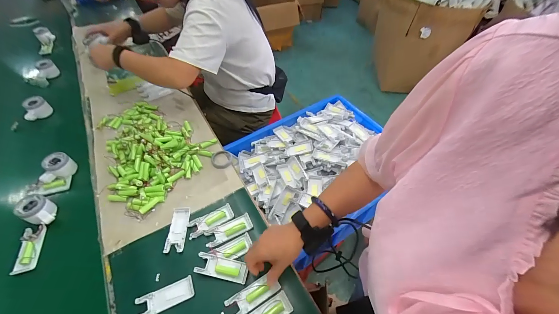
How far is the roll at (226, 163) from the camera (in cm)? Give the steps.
Edge pixels: (211, 159), (232, 159)
Physical size ≈ 6.2 cm
Apparent size = 232 − 211 = 21 px
Focal length ≈ 240 px
Distance from the camera = focal length × physical size ÷ apparent size = 240 × 6.2 ÷ 21 = 70.9 cm
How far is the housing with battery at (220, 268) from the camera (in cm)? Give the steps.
Edge pixels: (194, 267), (246, 280)
Physical size ≈ 10.9 cm
Apparent size = √((246 − 194)² + (280 − 267)²) = 54 px
Distance from the camera = focal length × physical size ÷ apparent size = 240 × 10.9 ÷ 54 = 48.4 cm
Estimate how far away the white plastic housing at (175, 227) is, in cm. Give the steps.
Edge pixels: (179, 208), (167, 253)
Physical size ≈ 10.9 cm
Apparent size = √((179 − 167)² + (253 − 208)²) = 47 px
Distance from the camera = focal length × physical size ÷ apparent size = 240 × 10.9 ÷ 47 = 55.7 cm
